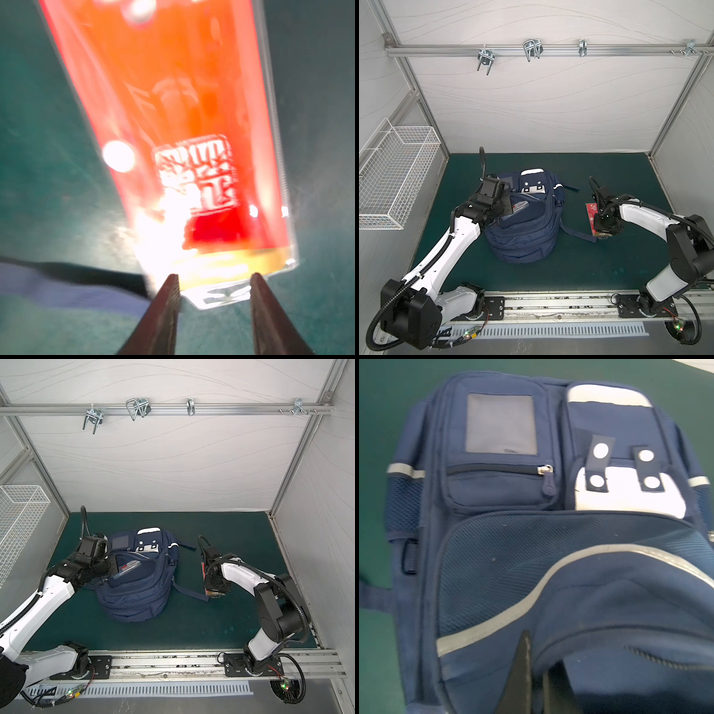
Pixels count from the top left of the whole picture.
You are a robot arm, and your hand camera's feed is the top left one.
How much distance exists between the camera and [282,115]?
0.298 feet

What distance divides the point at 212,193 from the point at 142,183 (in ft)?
0.115

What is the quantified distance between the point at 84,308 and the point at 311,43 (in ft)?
0.635

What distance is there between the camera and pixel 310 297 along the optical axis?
0.119 meters

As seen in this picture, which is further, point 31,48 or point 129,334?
point 129,334

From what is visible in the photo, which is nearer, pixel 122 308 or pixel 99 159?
pixel 99 159

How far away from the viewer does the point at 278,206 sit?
10.0 centimetres

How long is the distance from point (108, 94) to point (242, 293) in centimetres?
12.9

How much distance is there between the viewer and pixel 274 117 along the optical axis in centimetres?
9.2

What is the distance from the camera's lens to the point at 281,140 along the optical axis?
9.4 cm

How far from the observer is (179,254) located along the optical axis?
0.352 ft

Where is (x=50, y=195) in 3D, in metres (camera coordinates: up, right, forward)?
(-0.009, -0.069, 0.121)

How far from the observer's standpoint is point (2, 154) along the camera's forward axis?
0.117 meters

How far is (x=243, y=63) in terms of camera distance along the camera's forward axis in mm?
81

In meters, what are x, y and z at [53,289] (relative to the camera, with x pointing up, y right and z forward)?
(-0.067, -0.078, 0.141)

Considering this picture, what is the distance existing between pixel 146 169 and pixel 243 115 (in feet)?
0.167
